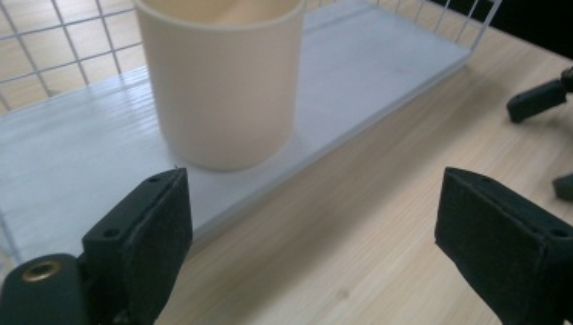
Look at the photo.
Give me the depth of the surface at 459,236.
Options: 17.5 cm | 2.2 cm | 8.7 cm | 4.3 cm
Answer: 8.7 cm
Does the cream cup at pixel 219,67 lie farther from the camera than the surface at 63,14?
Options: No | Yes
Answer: No
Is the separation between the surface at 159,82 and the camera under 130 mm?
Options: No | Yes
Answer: No
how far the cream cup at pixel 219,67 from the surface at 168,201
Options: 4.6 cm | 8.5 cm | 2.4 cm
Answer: 8.5 cm
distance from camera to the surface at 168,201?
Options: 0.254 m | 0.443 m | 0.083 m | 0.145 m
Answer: 0.083 m
